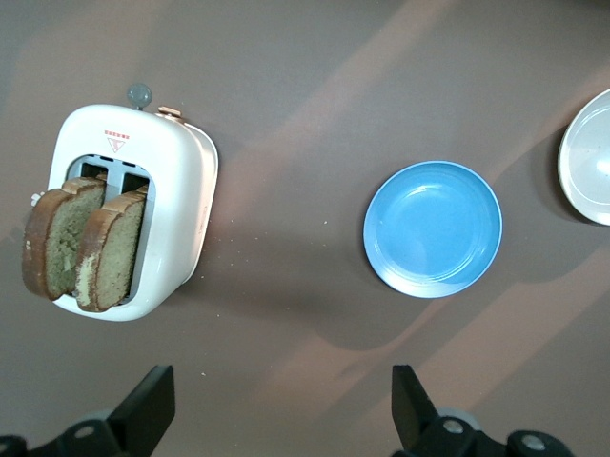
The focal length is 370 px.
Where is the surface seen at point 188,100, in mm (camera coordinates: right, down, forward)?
(-165, -182, 507)

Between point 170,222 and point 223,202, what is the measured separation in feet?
0.527

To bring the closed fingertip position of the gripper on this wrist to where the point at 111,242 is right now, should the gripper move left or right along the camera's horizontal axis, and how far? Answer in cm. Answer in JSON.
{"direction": "left", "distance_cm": 16.2}

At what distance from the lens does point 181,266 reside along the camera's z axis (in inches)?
17.32

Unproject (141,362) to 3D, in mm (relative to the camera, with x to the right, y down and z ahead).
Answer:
(-261, 203, 574)

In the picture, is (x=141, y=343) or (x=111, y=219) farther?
(x=141, y=343)

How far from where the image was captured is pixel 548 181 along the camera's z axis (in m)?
0.545

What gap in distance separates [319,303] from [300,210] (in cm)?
14.5

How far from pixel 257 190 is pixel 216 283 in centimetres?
15.3

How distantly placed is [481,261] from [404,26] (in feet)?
1.151

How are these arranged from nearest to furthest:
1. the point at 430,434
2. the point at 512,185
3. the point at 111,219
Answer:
the point at 430,434
the point at 111,219
the point at 512,185

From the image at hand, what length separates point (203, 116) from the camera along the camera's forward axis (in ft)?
1.677

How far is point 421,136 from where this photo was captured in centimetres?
52.7

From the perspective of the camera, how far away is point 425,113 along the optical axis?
1.710 feet

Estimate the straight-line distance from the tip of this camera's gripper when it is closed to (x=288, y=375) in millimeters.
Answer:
454

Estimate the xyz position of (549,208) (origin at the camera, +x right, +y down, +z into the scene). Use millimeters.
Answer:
(364, -36, 552)

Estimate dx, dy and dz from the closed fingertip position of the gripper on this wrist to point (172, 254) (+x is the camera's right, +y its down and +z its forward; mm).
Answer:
(-136, -38, 234)

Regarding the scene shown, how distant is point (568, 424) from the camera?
62.0 cm

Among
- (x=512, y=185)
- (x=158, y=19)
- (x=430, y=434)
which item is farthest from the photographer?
(x=512, y=185)

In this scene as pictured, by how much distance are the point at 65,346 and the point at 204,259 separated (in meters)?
0.259

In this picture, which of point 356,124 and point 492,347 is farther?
point 492,347

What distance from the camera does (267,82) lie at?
506 millimetres

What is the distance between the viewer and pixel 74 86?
49.8 cm

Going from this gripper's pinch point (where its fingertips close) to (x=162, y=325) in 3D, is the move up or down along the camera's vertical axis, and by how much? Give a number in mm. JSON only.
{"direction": "down", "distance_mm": 80}

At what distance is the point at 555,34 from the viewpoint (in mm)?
508

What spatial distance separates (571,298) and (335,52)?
1.712 ft
